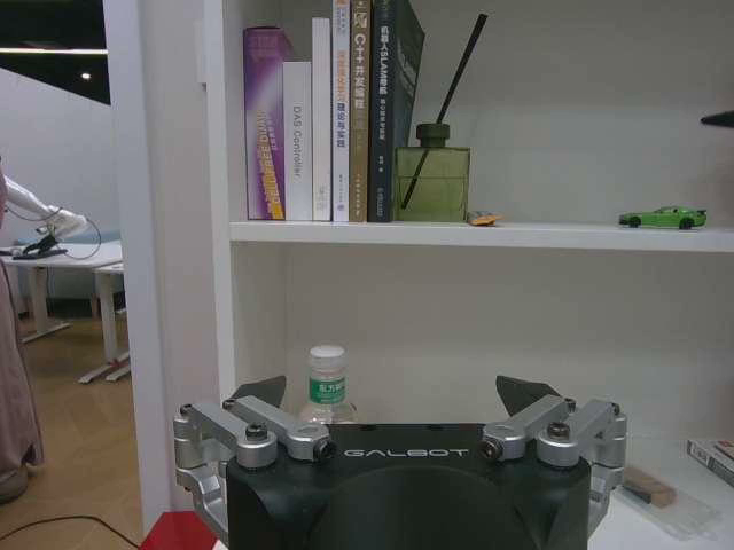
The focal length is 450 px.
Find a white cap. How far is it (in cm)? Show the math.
Position in the image: (327, 360)
Edges: (309, 359), (344, 359)
Size in the image = 344 - 309 = 35 px
Real size: about 3.9 cm
Depth = focal length * real size / size in the image = 450 * 3.9 / 35 = 50.1 cm
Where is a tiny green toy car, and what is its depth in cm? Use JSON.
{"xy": [669, 217], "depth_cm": 49.2}
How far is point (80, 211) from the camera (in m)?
3.95
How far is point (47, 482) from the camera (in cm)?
180.1
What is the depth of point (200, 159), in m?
0.69
